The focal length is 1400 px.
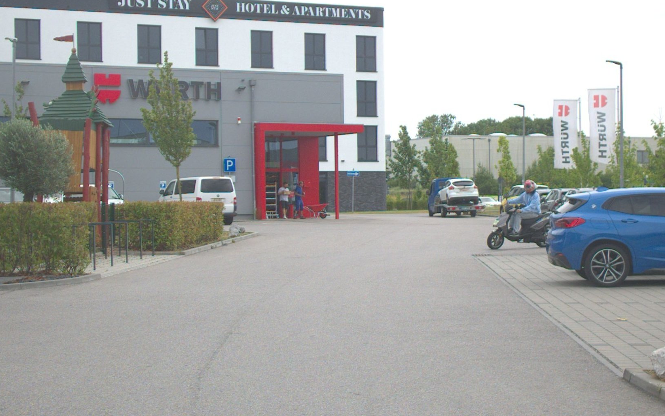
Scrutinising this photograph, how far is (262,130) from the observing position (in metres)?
63.7

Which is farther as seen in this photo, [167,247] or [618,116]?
[618,116]

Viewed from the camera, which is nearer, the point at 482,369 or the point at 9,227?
the point at 482,369

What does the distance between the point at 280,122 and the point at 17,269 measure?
41128 mm

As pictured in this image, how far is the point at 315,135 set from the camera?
69394 millimetres

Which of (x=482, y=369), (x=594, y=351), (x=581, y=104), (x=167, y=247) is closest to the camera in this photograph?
(x=482, y=369)

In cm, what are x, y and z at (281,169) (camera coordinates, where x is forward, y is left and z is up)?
(6855, 247, 188)

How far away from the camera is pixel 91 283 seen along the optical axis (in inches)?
856

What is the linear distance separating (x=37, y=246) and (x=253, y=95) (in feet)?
136

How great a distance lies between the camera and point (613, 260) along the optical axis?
21867mm

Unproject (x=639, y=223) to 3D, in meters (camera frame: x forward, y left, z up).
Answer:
(21.76, -4.75, -0.23)

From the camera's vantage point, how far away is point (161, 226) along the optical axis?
31.6 m

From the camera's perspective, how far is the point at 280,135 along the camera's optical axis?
2694 inches

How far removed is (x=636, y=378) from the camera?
11451mm

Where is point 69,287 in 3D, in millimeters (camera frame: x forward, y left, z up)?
(20895, 3927, -1175)

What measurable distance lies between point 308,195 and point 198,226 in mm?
33126

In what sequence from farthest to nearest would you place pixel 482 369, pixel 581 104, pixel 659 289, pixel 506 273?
pixel 581 104
pixel 506 273
pixel 659 289
pixel 482 369

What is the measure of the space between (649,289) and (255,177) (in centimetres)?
4288

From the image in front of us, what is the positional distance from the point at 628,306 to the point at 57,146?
14842 mm

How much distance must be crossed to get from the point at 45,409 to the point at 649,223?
45.1 ft

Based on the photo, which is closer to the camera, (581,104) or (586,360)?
(586,360)

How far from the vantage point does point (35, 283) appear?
71.1 feet

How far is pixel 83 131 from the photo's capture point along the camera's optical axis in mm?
35986
